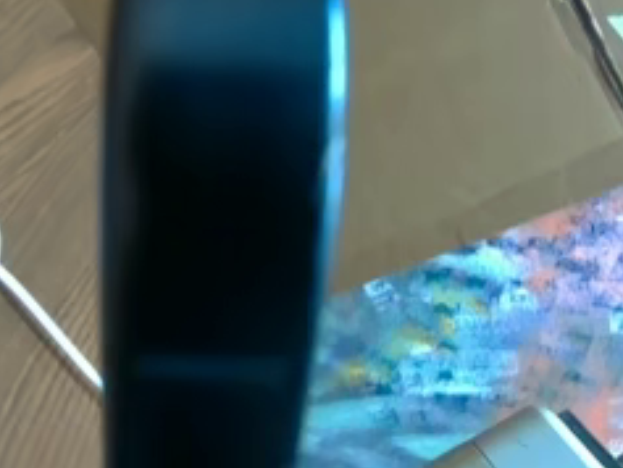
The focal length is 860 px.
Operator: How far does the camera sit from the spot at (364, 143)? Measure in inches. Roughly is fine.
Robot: 38 in
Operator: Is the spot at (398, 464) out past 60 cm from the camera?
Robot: Yes
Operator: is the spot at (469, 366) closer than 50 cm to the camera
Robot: No
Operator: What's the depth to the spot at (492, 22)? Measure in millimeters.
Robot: 886 mm
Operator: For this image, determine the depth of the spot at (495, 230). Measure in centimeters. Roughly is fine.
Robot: 100 cm
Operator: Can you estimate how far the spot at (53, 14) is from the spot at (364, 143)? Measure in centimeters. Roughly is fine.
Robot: 36 cm
